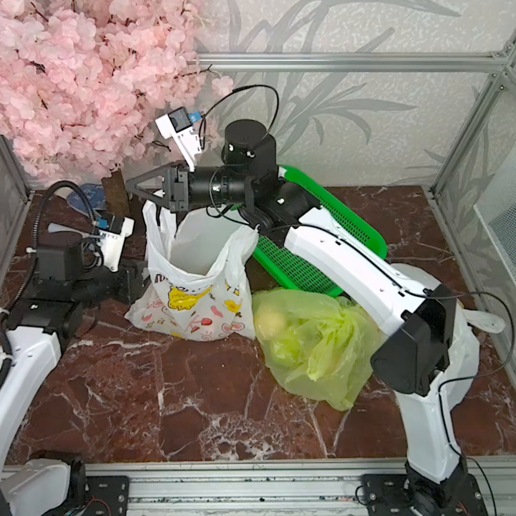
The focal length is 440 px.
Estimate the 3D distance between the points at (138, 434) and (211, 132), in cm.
59.8
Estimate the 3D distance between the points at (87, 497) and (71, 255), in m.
0.438
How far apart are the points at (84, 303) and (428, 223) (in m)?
0.926
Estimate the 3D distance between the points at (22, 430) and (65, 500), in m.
0.240
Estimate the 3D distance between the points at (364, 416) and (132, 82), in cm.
75.7
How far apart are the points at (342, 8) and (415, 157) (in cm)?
49.4
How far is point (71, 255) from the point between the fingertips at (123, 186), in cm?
12.7
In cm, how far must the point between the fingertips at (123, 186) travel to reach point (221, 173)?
15.1
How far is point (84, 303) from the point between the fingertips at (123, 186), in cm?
18.9
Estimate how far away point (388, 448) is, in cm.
81.0
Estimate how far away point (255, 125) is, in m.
0.597
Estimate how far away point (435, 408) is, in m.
0.577
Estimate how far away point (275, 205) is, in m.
0.589
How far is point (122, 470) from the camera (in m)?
0.793
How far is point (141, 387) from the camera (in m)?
0.878
